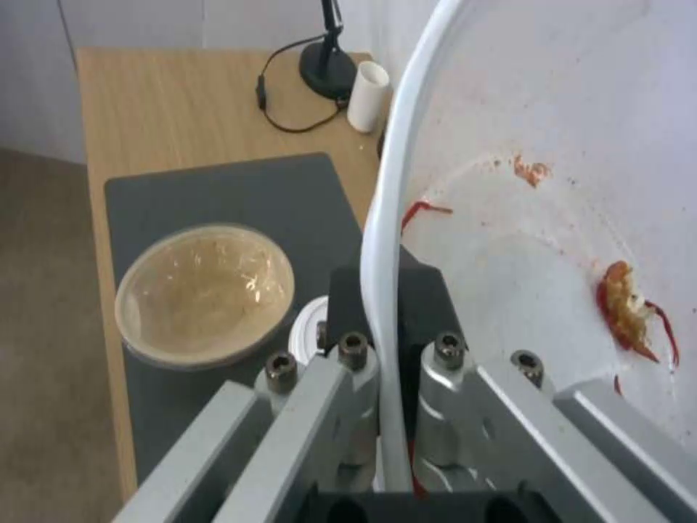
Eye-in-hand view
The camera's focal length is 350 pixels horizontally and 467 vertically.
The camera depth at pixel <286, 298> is 47.6 centimetres.
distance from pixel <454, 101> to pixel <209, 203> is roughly 50.3 centimetres
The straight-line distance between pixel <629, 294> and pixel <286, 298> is 37.4 centimetres.
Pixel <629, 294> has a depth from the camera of 18.5 centimetres.
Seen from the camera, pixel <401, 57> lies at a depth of 90.6 centimetres.
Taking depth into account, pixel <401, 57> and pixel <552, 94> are 80.7 centimetres apart.
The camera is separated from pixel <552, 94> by 17.0 centimetres.
